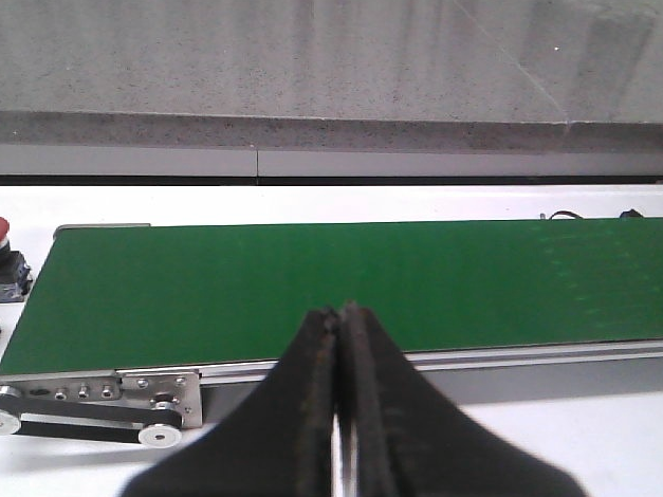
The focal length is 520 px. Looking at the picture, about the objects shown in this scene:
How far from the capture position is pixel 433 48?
777mm

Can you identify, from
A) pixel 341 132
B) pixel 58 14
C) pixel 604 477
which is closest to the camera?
pixel 604 477

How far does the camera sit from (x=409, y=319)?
0.396 m

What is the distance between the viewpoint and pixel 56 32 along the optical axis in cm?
71.6

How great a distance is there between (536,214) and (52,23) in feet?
2.350

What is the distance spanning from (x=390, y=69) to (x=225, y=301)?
0.448 meters

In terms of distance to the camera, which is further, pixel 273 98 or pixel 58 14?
pixel 58 14

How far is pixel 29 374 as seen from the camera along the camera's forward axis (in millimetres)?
339

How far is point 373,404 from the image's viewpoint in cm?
7.5

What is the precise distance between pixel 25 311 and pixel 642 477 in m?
0.463

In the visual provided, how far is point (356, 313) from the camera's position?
10.8 cm

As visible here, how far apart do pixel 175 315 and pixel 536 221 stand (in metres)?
0.338

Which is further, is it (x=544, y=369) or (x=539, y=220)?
(x=539, y=220)

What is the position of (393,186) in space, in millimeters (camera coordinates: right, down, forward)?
(79, -78, 651)

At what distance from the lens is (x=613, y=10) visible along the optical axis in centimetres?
102.0

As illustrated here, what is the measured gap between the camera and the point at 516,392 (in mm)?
437

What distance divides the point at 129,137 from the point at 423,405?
57.1cm

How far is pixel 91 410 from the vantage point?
33.7cm

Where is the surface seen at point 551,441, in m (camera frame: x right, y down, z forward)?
(0.168, 0.147, 0.406)

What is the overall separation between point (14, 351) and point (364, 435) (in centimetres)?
35.6

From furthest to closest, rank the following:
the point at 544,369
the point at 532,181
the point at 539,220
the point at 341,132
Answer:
the point at 532,181 → the point at 341,132 → the point at 539,220 → the point at 544,369

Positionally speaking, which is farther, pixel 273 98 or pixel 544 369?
pixel 273 98

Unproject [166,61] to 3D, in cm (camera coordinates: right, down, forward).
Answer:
(-21.4, -24.2, 66.7)
